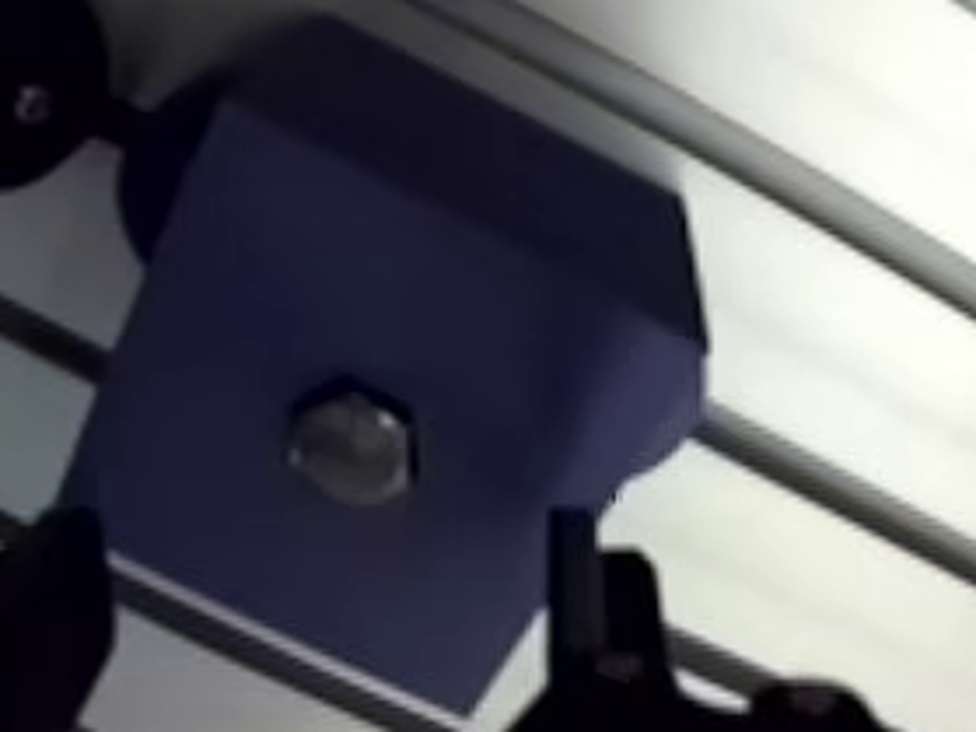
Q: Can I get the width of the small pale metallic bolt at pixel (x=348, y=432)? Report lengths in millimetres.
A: 18 millimetres
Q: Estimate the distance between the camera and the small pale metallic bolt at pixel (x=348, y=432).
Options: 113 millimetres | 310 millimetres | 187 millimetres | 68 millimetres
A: 187 millimetres
